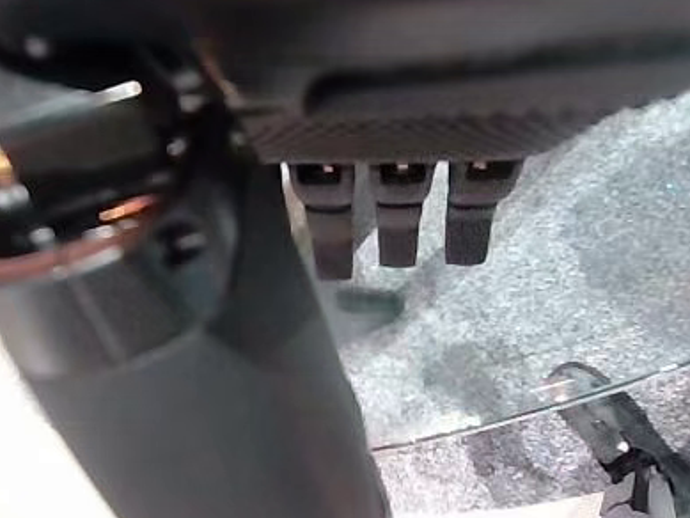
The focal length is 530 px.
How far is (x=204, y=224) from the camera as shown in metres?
0.062

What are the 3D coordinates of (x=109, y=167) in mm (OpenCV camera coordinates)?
(-24, -9, 56)

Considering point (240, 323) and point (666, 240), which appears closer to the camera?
point (240, 323)

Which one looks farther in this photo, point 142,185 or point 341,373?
point 341,373

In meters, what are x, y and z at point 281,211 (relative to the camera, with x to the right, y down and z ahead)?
(-0.009, -0.006, 0.072)

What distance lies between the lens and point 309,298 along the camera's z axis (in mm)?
77

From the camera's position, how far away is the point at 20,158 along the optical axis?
54 millimetres

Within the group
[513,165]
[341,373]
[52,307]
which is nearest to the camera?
[52,307]

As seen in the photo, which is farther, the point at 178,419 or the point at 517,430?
the point at 517,430

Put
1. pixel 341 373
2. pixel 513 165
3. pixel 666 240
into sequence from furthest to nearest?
pixel 666 240
pixel 513 165
pixel 341 373

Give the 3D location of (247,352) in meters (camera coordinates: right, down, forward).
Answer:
(-0.013, 0.012, 0.068)

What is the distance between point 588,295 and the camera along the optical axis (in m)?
0.604

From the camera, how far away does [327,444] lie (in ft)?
0.264

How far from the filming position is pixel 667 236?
570 mm

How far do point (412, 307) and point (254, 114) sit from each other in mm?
656

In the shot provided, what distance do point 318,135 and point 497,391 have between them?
2.111 ft

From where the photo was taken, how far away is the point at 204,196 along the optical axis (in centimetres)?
6.2

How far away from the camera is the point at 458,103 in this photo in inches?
2.56

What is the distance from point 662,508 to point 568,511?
0.169m

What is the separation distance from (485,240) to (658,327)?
526 mm

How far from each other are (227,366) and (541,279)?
61.7 centimetres

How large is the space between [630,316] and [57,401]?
0.633 m

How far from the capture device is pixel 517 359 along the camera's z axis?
643 millimetres
